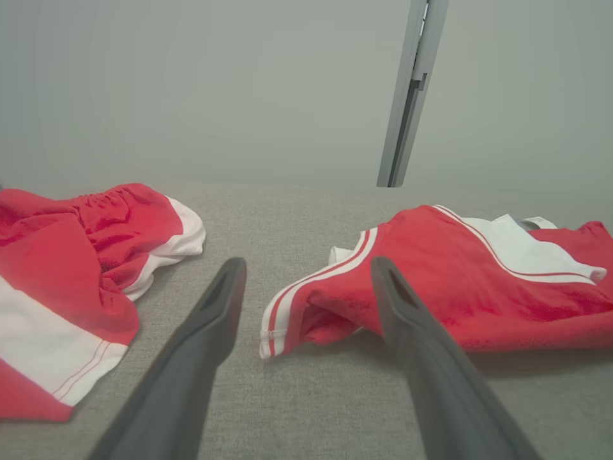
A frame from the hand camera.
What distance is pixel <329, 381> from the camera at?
Approx. 0.186 m
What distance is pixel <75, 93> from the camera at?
Approx. 0.663 m
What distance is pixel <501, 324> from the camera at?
Approx. 0.204 m
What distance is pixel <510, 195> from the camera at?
Approx. 0.469 m
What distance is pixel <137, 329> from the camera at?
Approx. 0.205 m
